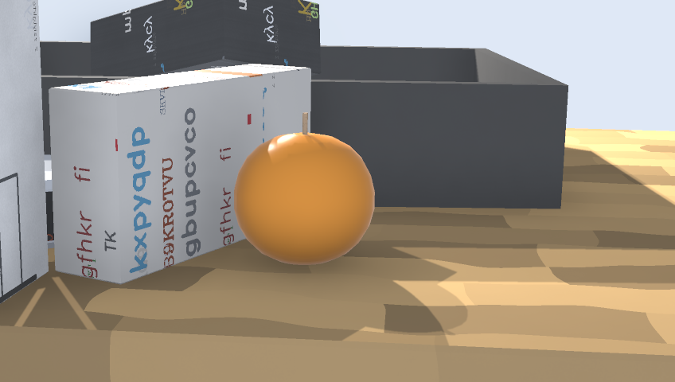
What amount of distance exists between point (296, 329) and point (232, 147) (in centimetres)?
14.4

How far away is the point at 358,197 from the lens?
19.37 inches

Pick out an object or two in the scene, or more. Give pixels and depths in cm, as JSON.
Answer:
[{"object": "box", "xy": [160, 163], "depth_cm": 48.9}]

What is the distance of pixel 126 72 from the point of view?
0.784 metres

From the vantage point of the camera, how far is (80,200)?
0.478 metres

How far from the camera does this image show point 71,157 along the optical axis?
47.7cm

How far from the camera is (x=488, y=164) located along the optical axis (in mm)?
639

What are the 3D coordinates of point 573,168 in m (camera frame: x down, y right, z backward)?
(-0.017, 0.173, -0.781)

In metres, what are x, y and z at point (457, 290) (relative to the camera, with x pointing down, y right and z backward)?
(0.044, 0.054, -0.478)

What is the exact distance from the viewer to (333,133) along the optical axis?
632mm

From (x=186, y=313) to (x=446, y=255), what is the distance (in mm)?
152

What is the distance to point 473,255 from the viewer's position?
53.6cm

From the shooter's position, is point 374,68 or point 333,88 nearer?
point 333,88

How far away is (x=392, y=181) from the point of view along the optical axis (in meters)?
0.639

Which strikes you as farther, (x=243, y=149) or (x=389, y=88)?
(x=389, y=88)

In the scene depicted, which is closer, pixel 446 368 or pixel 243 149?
pixel 446 368

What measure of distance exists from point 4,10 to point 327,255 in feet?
0.587

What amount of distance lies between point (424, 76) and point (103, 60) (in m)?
0.275
